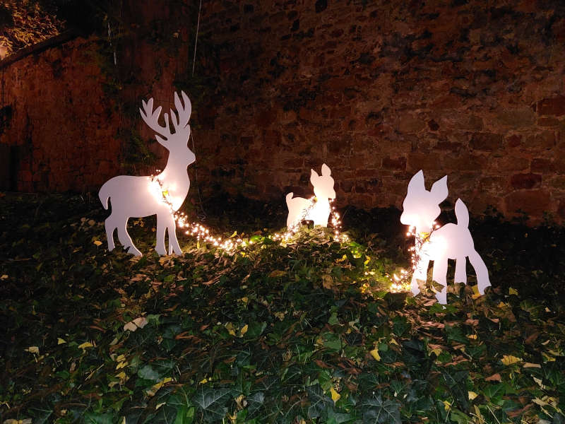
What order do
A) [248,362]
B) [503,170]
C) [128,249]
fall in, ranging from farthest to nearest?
1. [503,170]
2. [128,249]
3. [248,362]

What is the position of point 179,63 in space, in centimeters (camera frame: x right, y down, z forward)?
(-128, -186, 475)

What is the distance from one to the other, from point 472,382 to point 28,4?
9.44 metres

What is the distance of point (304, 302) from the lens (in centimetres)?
233

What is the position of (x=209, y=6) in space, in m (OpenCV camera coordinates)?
(-1.29, -3.63, 6.72)

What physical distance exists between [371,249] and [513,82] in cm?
271

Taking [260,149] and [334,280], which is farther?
[260,149]

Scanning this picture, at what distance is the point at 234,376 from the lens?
5.64 feet

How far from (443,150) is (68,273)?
453 centimetres

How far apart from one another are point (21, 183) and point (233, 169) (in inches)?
242

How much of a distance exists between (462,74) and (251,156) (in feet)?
11.3

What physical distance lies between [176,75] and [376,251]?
10.5 feet

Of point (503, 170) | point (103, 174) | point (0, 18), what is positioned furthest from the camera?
point (103, 174)

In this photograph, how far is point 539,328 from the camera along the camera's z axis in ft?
7.30

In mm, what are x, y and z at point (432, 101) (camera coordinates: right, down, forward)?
(1992, -1467, 5043)

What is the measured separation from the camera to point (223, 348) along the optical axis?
1.84 meters

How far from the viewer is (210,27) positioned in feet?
22.3

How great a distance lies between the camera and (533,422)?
1.54 metres

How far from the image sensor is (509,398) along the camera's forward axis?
1.60 metres

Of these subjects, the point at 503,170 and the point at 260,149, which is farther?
the point at 260,149

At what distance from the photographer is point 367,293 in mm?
2592

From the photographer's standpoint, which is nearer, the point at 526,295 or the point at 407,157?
the point at 526,295

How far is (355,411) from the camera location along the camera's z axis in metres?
1.53
